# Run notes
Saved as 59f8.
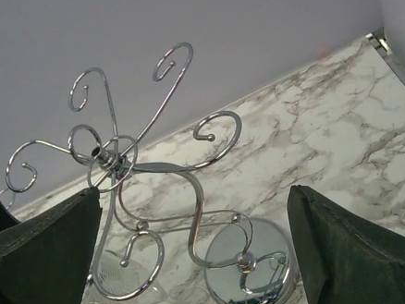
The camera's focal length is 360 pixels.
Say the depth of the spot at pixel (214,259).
The spot at pixel (214,259) sits about 581 millimeters away.
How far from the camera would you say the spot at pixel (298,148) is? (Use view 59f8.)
Depth: 617 millimeters.
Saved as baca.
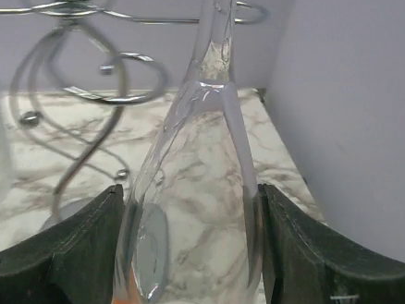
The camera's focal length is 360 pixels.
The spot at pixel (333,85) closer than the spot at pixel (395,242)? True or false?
false
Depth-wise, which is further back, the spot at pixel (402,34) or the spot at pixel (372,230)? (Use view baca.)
Farther: the spot at pixel (372,230)
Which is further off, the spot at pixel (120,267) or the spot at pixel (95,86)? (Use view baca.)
The more distant is the spot at pixel (95,86).
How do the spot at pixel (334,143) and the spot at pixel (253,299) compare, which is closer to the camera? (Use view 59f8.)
Pretty sure it's the spot at pixel (253,299).
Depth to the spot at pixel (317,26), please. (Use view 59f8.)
Somewhere near 653 millimeters.
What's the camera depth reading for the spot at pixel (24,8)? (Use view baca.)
It's about 564 millimeters away.
